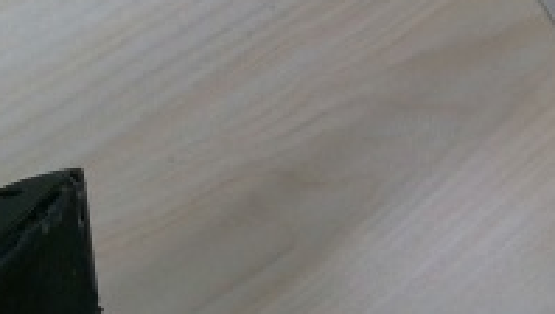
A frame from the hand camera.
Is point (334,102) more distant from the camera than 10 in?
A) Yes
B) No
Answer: B
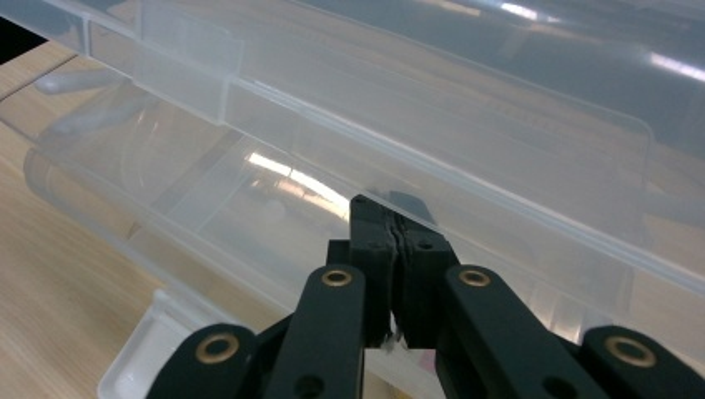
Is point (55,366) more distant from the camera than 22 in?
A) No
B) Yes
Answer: A
